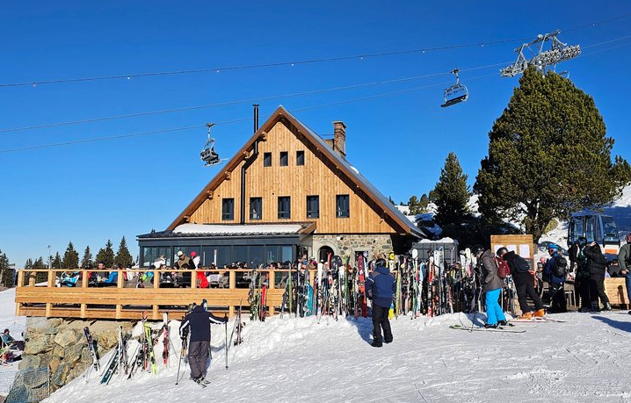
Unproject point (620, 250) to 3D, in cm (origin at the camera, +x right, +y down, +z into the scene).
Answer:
(636, 103, 1107)

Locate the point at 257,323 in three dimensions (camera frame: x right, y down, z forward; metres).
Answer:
(-1.40, 2.96, 12.81)

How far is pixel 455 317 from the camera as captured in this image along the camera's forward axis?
11.8 metres

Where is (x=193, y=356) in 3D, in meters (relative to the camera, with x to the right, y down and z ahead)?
(-2.31, 2.93, 10.01)

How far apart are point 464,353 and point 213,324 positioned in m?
6.95

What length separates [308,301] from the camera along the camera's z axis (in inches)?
517

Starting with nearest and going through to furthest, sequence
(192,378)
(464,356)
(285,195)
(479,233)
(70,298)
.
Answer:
(464,356), (192,378), (70,298), (285,195), (479,233)

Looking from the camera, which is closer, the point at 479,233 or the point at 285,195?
the point at 285,195

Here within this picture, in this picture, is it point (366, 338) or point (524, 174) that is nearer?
point (366, 338)

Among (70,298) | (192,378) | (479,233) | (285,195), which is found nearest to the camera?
(192,378)

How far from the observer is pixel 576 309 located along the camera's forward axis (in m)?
12.7

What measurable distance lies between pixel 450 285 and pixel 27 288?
1231cm

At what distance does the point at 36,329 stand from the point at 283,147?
1430 cm

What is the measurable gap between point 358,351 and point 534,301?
414cm

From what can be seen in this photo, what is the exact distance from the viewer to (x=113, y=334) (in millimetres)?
14608

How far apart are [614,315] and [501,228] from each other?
24183 mm

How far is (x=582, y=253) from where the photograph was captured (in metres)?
12.2

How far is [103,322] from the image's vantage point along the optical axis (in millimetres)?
15159

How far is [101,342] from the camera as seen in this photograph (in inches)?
575

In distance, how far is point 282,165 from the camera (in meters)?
26.4

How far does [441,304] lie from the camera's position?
1273cm

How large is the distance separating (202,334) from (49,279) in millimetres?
7920
